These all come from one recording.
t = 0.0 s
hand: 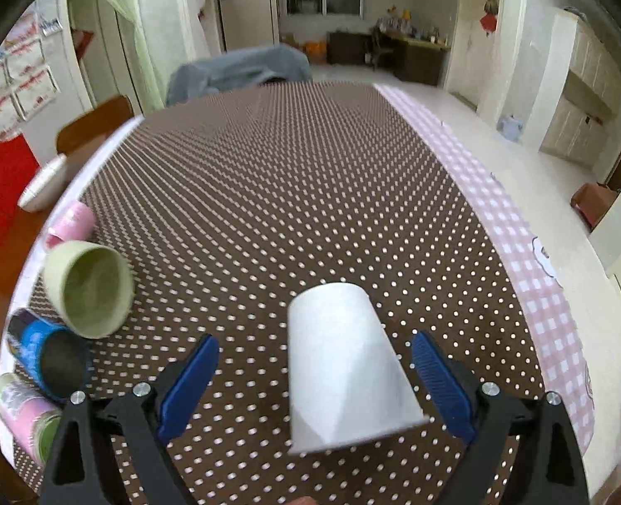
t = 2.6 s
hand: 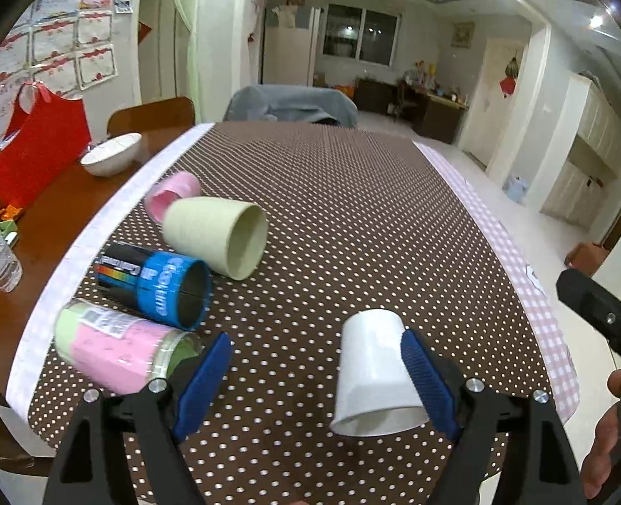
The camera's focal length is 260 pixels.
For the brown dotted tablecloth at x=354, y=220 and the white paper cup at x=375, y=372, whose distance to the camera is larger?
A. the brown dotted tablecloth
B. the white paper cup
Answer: A
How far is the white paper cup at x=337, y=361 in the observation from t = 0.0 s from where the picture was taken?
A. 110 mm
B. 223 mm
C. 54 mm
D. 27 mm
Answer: A
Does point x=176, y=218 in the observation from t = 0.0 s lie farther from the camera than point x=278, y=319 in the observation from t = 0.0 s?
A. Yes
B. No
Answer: A
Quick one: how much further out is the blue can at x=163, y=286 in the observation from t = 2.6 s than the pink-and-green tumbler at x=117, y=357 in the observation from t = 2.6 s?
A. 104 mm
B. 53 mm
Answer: B
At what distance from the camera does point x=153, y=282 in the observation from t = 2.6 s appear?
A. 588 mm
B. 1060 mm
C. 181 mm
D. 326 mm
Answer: C
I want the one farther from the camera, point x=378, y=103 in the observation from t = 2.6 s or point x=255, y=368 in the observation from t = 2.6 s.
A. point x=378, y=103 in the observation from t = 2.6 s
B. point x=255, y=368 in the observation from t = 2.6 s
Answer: A
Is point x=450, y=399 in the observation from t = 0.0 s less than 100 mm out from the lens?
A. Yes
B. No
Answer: A
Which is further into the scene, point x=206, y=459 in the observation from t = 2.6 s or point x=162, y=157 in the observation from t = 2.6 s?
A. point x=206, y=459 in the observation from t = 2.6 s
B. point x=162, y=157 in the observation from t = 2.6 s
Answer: B
